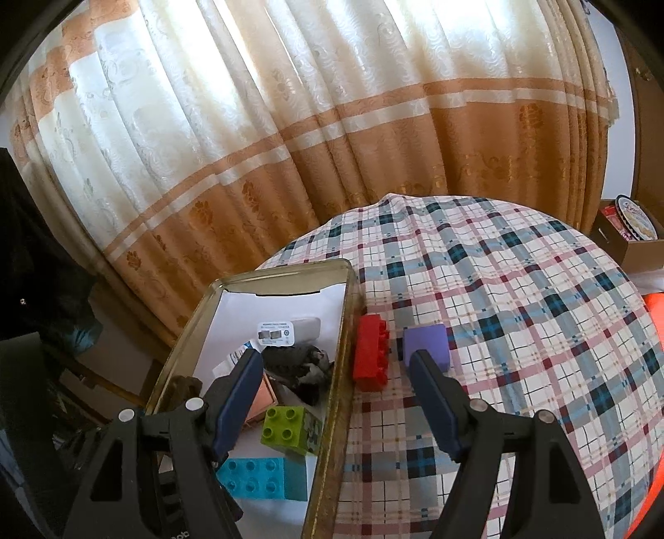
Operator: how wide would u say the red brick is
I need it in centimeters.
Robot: A grasp on the red brick requires a jaw opening of about 2.7 cm.
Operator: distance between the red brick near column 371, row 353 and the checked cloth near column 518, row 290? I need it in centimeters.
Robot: The Euclidean distance from the red brick to the checked cloth measures 16.8 cm.
